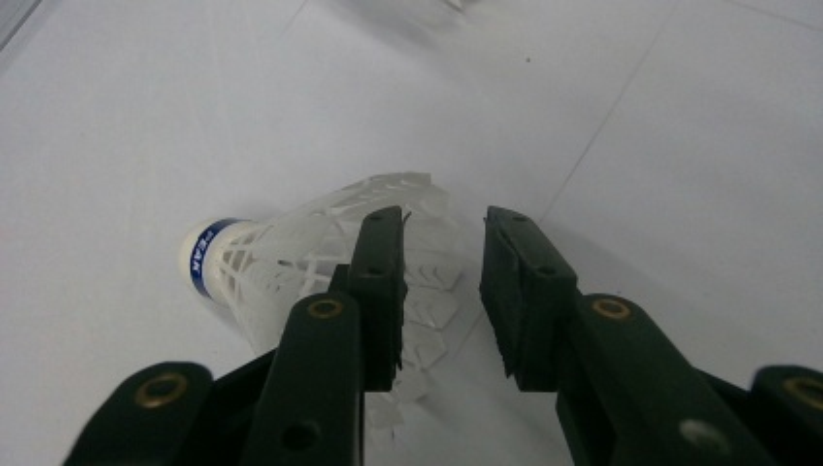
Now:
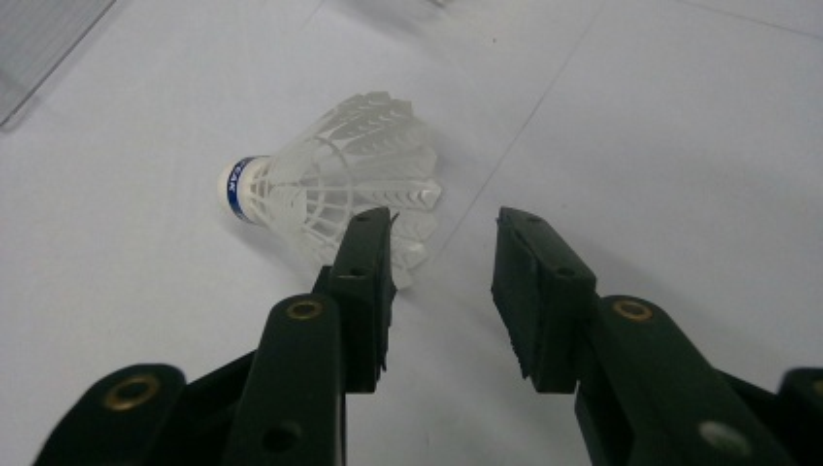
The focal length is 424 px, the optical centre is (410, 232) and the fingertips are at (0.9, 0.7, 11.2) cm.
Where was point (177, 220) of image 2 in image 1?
[136, 280]
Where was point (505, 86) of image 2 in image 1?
[543, 123]
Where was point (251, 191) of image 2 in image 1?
[223, 259]
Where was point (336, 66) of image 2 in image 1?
[327, 87]
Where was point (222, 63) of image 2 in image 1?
[186, 75]
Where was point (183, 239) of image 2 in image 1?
[144, 306]
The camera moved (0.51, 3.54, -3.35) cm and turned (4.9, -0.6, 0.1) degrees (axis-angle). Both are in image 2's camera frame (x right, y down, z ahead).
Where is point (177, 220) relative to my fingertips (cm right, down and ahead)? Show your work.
Match in image 1: (136, 280)
Lens distortion: small
Without the rotation = (136, 280) rotated by (-4.9, 0.6, -0.1) degrees = (139, 317)
Shift in y = 317 - 220 = 97 px
Pixels from centre = 317 - 232 = 85 px
Depth = (focal length * move down - pixels from centre * move ahead) / shift = (424 * 3.54 - 85 * (-3.35)) / 97 = (1500.96 - (-284.75)) / 97 = 1785.71 / 97 = 18.4 cm
Right of the camera = (x - centre x) * depth / focal length = (177 - 410) * 18.4 / 424 = -10.1 cm
Down from the camera = (y - centre y) * depth / focal length = (220 - 232) * 18.4 / 424 = -0.5 cm
From the fingertips = (right, down, depth) - fingertips = (-10.1, -0.5, 18.4) - (0.9, 0.7, 11.2) = (-11.0, -1.2, 7.2) cm
Between the fingers? no
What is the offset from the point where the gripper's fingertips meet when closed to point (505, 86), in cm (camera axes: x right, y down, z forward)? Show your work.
Match in image 1: (543, 123)
Lens distortion: small
Without the rotation = (543, 123) rotated by (-4.9, 0.6, -0.1) degrees = (545, 160)
Shift in y = 160 - 86 = 74 px
Pixels from centre = 160 - 232 = -72 px
Depth = (focal length * move down - pixels from centre * move ahead) / shift = (424 * 3.54 - (-72) * (-3.35)) / 74 = (1500.96 - 241.2) / 74 = 1259.76 / 74 = 17.0 cm
Right of the camera = (x - centre x) * depth / focal length = (505 - 410) * 17.0 / 424 = 3.8 cm
Down from the camera = (y - centre y) * depth / focal length = (86 - 232) * 17.0 / 424 = -5.9 cm
From the fingertips = (right, down, depth) - fingertips = (3.8, -5.9, 17.0) - (0.9, 0.7, 11.2) = (2.9, -6.6, 5.8) cm
Between the fingers? no
